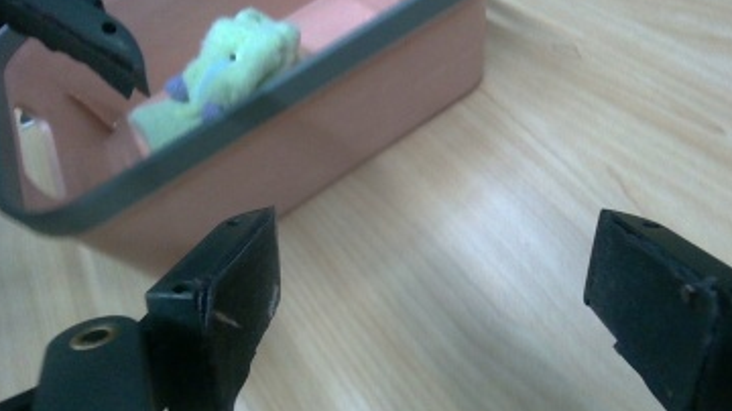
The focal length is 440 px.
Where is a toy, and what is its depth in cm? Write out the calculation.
Position in the image: (251, 41)
Edges: (135, 127), (281, 23)
Apparent span = √((281 − 135)² + (127 − 23)²) = 179 px
Physical span ≈ 11.0 cm
Distance = focal length × physical span / apparent span = 440 × 11.0 / 179 = 27.0 cm
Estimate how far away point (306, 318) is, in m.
0.228
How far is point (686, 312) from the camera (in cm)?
7.0
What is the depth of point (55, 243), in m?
0.287
